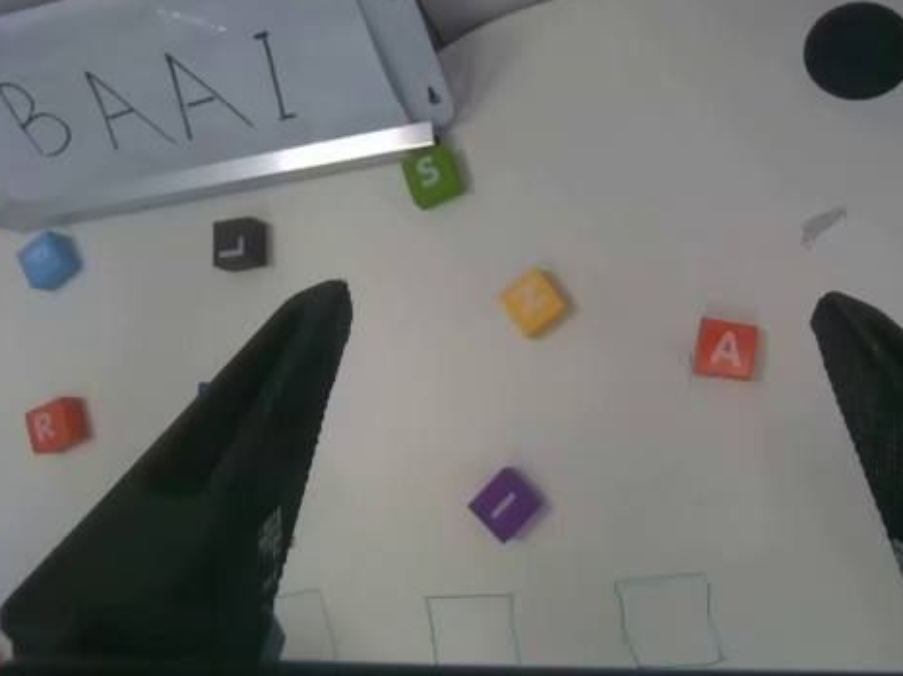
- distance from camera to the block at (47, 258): 43 cm
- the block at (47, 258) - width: 4 cm
